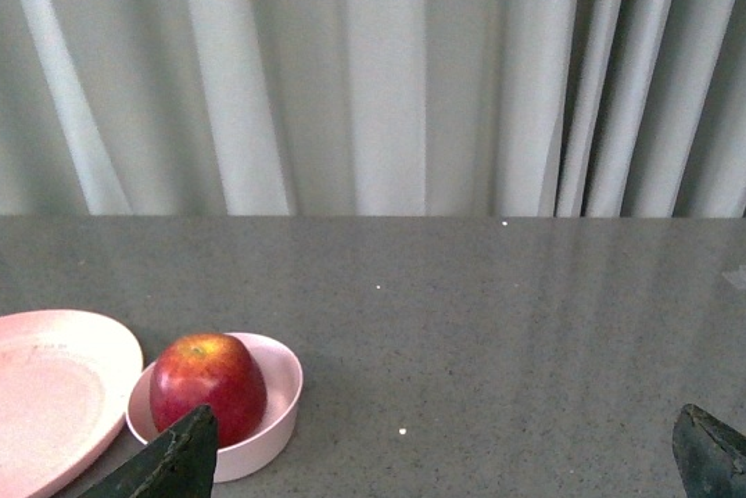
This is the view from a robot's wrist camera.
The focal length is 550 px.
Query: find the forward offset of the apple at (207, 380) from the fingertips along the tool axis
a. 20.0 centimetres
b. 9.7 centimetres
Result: a
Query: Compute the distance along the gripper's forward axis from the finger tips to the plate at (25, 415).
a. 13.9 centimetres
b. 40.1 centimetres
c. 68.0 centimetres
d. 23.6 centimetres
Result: d
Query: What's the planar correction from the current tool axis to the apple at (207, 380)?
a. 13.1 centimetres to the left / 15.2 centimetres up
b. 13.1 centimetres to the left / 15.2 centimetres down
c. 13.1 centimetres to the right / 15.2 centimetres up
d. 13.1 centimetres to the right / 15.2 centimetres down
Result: b
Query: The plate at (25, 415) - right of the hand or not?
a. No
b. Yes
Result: a
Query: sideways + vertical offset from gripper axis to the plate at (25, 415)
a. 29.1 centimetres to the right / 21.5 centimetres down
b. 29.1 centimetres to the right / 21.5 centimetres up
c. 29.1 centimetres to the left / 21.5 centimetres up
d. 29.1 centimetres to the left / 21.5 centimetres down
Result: d
